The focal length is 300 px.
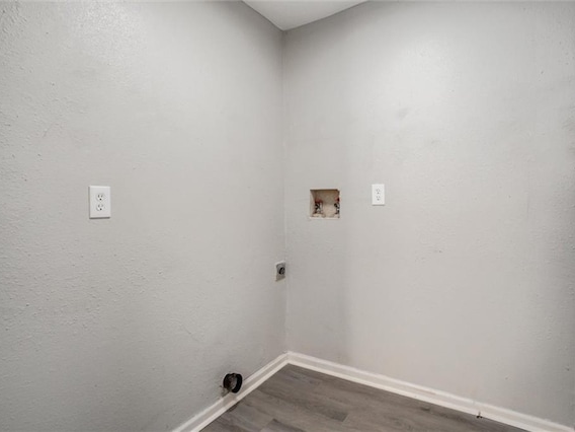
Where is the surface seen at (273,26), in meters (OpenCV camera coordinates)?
(-0.09, -1.23, 1.96)

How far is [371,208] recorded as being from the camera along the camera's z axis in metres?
1.75

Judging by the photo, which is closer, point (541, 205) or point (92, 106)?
point (92, 106)

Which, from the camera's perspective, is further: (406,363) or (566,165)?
(406,363)

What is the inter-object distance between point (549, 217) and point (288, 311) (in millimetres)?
1545

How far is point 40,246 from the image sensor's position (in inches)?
38.1

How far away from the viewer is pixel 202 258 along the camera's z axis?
1.49 meters

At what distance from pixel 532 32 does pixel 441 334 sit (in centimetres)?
151

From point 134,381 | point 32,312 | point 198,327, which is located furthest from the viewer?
point 198,327

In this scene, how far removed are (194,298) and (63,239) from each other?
62 centimetres

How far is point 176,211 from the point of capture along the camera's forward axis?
1.37 m

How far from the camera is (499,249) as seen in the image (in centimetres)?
143

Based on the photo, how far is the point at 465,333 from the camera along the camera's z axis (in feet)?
4.99

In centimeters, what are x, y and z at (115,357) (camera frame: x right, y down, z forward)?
(-66, 54, 117)

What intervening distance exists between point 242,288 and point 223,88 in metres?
1.10

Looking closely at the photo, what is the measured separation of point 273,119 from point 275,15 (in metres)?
0.61

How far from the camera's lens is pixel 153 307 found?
1.29m

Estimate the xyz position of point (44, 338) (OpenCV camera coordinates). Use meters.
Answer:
(-0.78, 0.39, 0.98)

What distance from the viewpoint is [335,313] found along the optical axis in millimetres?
1896

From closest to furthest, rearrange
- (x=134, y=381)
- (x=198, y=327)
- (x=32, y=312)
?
(x=32, y=312) → (x=134, y=381) → (x=198, y=327)

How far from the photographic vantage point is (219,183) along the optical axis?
158 cm

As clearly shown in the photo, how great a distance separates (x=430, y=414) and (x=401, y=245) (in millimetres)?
855
